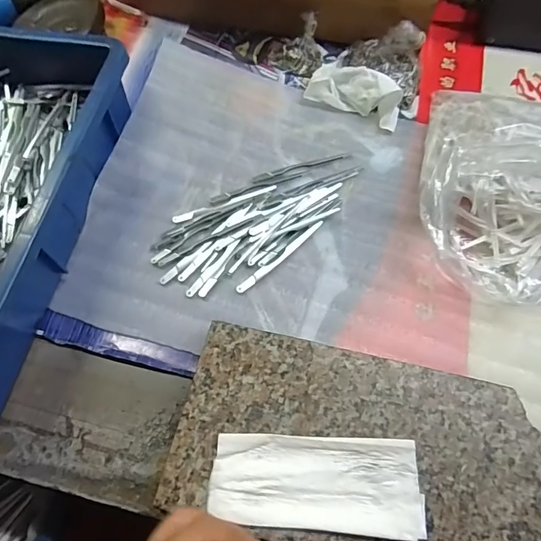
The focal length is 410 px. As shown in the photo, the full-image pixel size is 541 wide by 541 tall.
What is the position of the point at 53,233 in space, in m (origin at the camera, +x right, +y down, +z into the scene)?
(-0.174, -0.030, 0.324)

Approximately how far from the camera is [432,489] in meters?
0.259

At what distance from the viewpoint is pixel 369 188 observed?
404 mm

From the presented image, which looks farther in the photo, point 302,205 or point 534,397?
point 302,205

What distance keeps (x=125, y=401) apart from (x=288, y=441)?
137 millimetres

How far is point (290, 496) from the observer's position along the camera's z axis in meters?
0.257

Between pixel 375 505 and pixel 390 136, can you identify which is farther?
pixel 390 136

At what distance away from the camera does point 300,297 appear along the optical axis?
353 millimetres

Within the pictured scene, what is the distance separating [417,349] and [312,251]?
0.123 metres

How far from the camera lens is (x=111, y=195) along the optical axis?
15.53 inches

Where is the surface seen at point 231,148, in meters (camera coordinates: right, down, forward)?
(-0.040, -0.126, 0.423)

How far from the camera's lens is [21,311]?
0.305 meters

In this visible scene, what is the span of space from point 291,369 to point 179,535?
0.424ft

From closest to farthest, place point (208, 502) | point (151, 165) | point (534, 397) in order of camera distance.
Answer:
point (208, 502) → point (534, 397) → point (151, 165)

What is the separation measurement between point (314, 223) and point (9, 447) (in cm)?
31.1

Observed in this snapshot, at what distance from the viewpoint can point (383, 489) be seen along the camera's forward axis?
256 millimetres

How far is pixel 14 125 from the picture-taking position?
408 millimetres

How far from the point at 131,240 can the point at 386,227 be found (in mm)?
239

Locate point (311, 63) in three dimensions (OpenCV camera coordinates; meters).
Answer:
(0.046, -0.231, 0.465)

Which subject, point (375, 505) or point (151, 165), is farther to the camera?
point (151, 165)

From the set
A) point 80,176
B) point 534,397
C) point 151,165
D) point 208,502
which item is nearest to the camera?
point 208,502

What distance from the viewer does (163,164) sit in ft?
1.354

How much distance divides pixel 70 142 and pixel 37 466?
0.838ft
